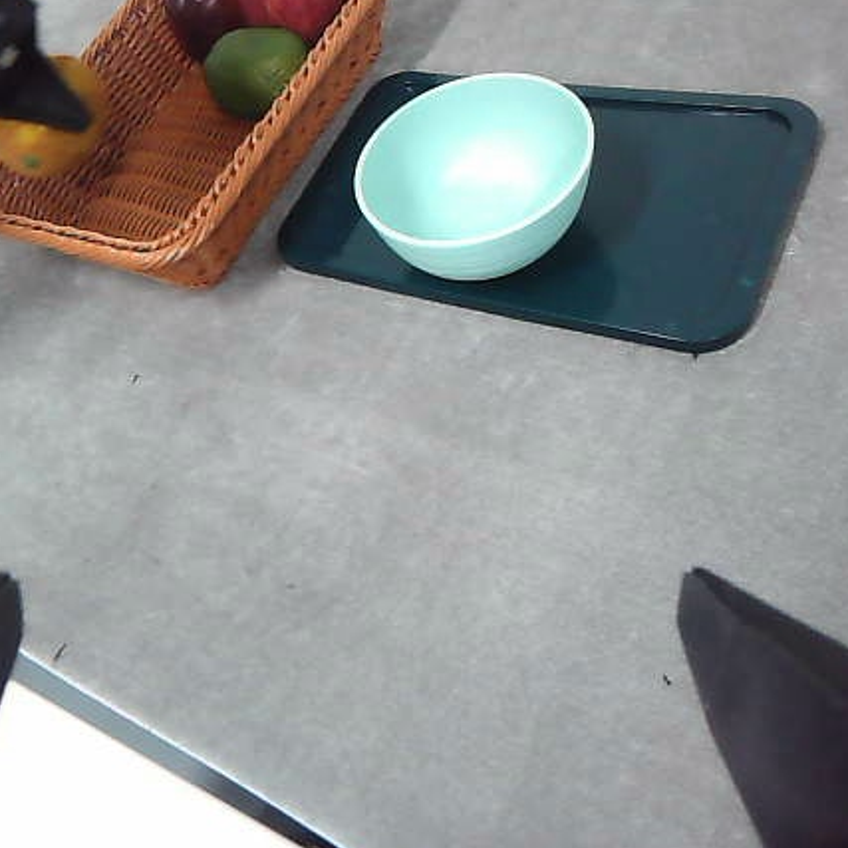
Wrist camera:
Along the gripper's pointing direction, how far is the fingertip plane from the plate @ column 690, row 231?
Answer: 0.343 metres
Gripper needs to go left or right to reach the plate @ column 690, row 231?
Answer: right
